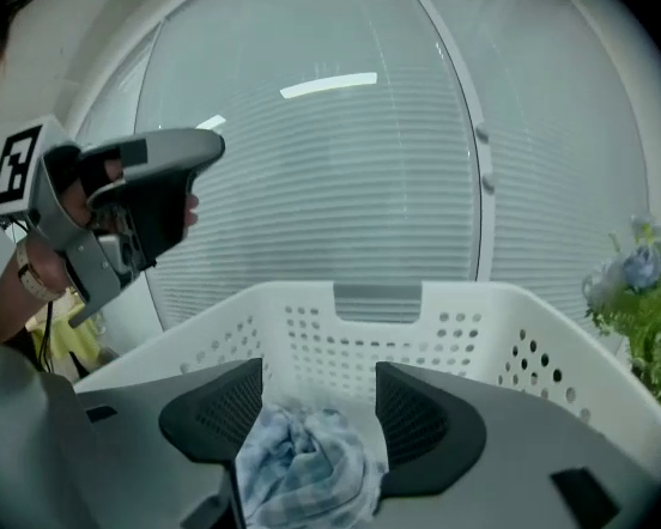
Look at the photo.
[request] Does pixel (x=211, y=247) fall at a range of less than 0.2 metres from the camera? Yes or no?
[reply] no
[request] Of pixel (x=423, y=267) and pixel (x=345, y=315), which one is farther from the camera?
[reply] Pixel (x=345, y=315) is the more distant one.
[request] Range to pixel (x=331, y=186)?
[reply] About 0.356 metres from the camera.
[request] If I'm looking through this camera, how far away is pixel (x=349, y=290)?
[reply] 0.412 metres from the camera.
[request] What's the distance from my viewpoint to pixel (x=219, y=253)?
[reply] It's about 0.442 metres away.
[request] In this picture, how far from the camera is pixel (x=225, y=251)?
[reply] Pixel (x=225, y=251) sits about 0.438 metres away.
[request] Between pixel (x=423, y=267) and pixel (x=219, y=253), what's the distance?
[reply] They're about 0.505 metres apart.
